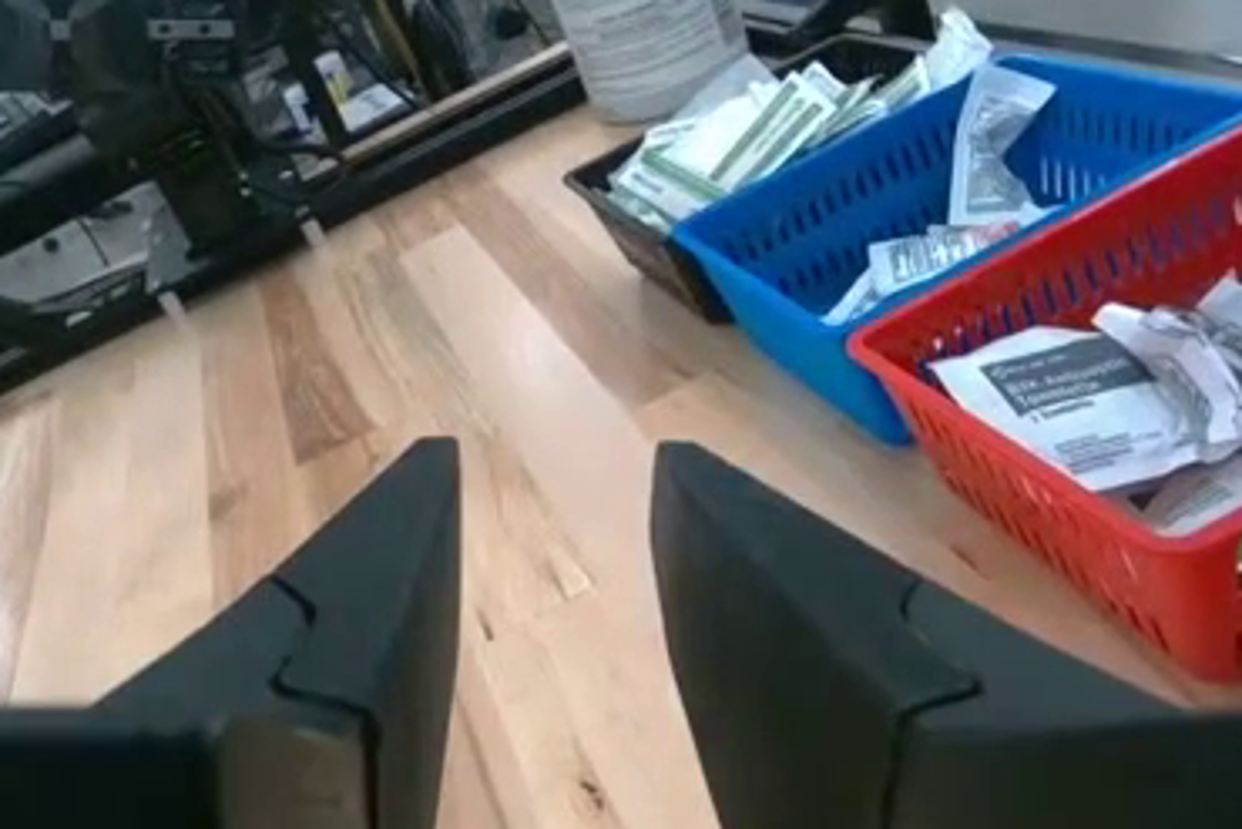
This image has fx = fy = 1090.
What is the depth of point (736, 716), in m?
0.082
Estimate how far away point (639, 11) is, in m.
0.649
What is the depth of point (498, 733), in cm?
30.6
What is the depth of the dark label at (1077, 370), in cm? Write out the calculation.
Real size ≈ 3.5 cm
Edge pixels: (998, 392), (1134, 355)
Size in the image = √((1134 - 998)² + (392 - 355)²) = 141 px
Depth = focal length · real size / size in the image = 1090 · 3.5 / 141 = 27.1 cm
